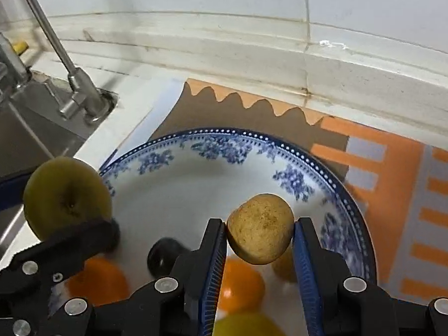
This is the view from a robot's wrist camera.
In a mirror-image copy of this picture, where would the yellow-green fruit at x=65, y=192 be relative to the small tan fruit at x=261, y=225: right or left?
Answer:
right
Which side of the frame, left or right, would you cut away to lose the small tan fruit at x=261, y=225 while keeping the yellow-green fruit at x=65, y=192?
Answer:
right
